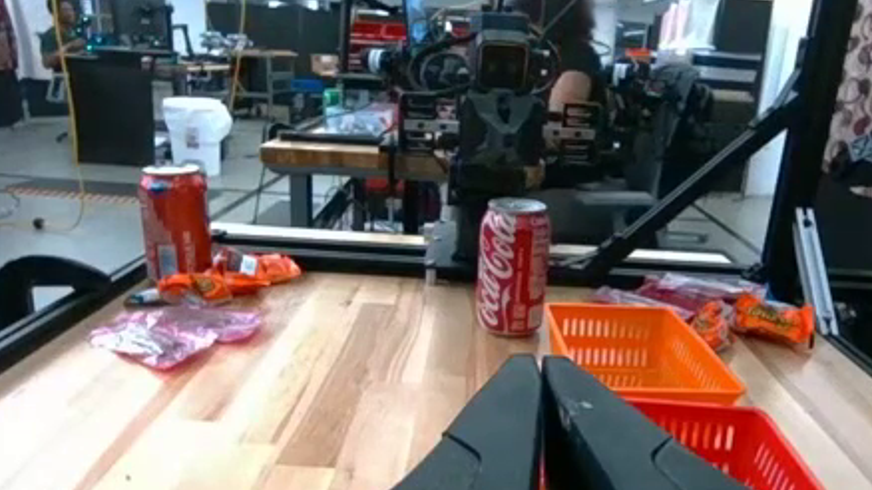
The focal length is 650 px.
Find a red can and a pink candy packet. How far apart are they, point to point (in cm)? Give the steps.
Red can: at (514, 234), depth: about 58.3 cm
Pink candy packet: at (160, 337), depth: about 56.2 cm
Offset in the image plane: about 32.4 cm
Depth offset = 58.3 - 56.2 = 2.1 cm
Distance = sqrt(offset in the image plane^2 + depth offset^2) = sqrt(32.4^2 + 2.1^2) = 32.5 cm
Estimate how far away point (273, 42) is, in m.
5.199
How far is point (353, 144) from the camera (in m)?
1.823
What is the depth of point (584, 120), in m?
0.637
